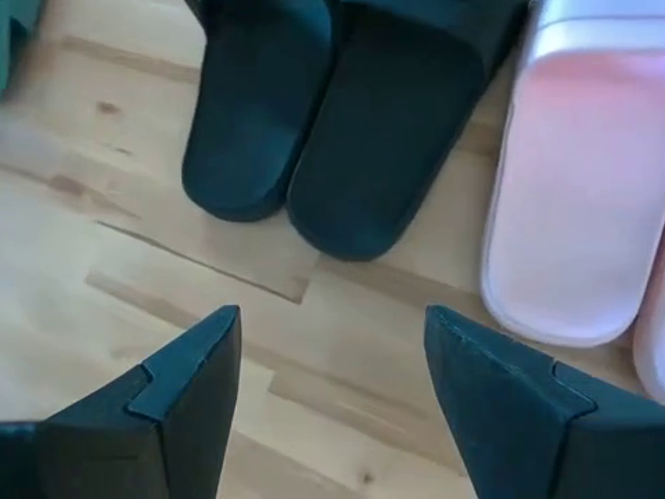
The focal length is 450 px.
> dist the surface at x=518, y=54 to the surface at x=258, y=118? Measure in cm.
Approx. 15.4 cm
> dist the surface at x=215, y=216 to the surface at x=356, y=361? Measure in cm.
Approx. 13.4 cm
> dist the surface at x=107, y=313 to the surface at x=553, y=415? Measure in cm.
Approx. 30.9 cm
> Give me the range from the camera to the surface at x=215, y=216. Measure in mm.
Approx. 305 mm
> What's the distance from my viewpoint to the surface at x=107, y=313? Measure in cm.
Approx. 30.7 cm
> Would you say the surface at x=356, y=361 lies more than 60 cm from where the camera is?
No
